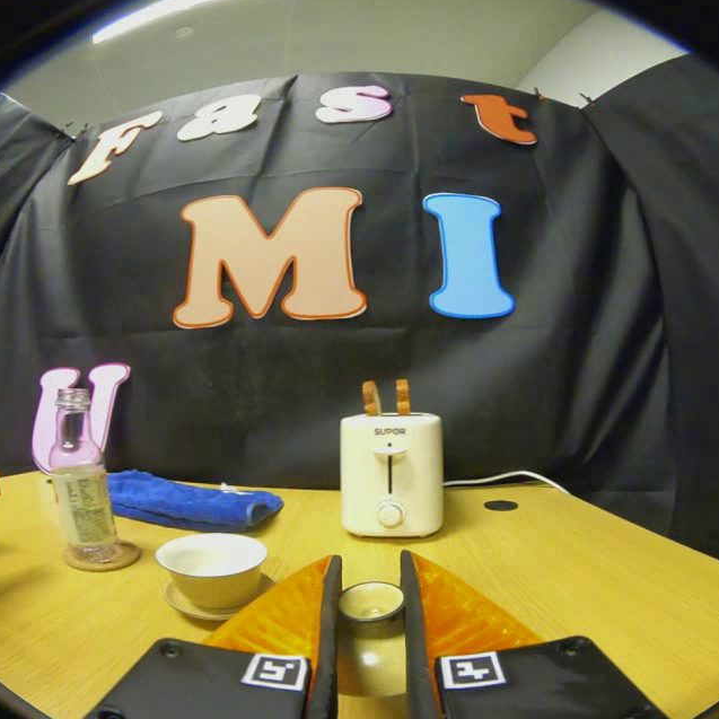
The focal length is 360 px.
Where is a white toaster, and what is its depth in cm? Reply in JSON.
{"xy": [392, 443], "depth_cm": 46.5}
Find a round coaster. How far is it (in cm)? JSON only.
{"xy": [126, 555], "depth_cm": 30.9}
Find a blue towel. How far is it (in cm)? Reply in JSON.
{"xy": [151, 499], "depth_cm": 46.7}
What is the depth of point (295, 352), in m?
0.711
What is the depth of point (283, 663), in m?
0.063
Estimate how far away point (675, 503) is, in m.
0.562
